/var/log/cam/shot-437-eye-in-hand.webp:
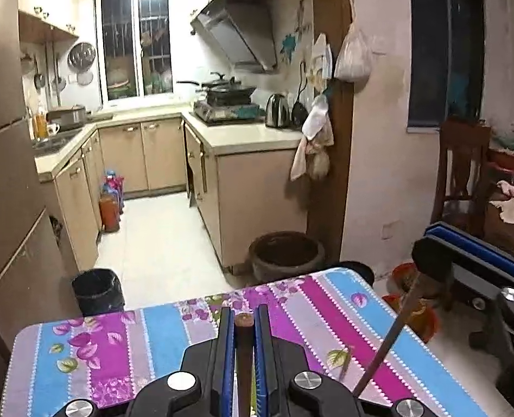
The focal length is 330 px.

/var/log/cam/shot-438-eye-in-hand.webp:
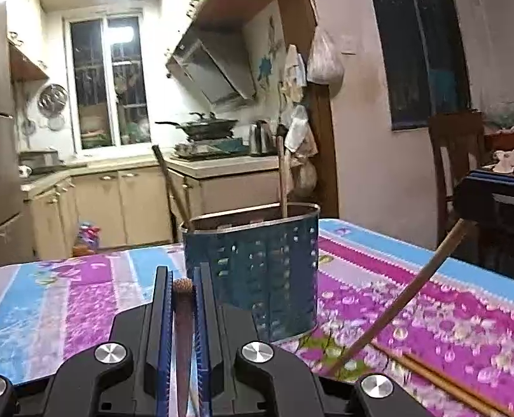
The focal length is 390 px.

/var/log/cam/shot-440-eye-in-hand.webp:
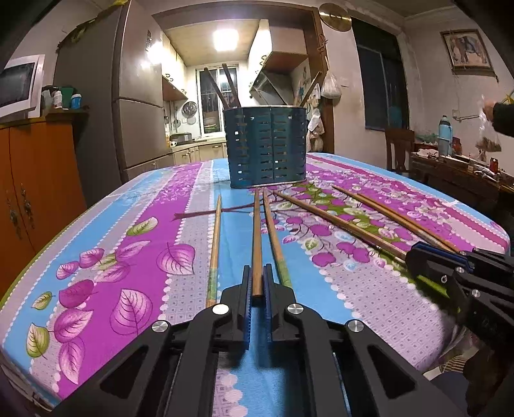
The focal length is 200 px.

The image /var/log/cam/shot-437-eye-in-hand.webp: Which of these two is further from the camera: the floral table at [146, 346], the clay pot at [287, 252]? clay pot
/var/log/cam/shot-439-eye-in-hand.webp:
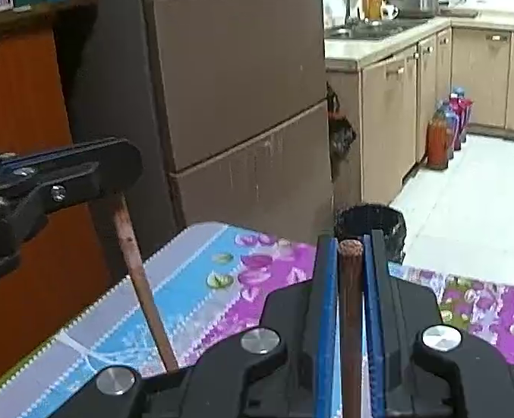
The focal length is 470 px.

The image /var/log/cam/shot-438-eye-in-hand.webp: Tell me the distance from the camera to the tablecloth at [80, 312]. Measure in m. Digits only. 0.49
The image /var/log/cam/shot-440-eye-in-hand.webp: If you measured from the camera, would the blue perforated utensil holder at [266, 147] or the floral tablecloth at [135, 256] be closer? floral tablecloth
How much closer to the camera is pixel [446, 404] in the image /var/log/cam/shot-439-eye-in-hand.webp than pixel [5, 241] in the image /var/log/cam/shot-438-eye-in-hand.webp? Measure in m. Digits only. 0.91
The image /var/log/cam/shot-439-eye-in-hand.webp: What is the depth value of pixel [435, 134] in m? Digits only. 2.44
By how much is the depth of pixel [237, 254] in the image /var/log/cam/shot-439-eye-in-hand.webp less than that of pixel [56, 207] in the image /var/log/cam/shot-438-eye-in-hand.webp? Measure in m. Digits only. 1.40
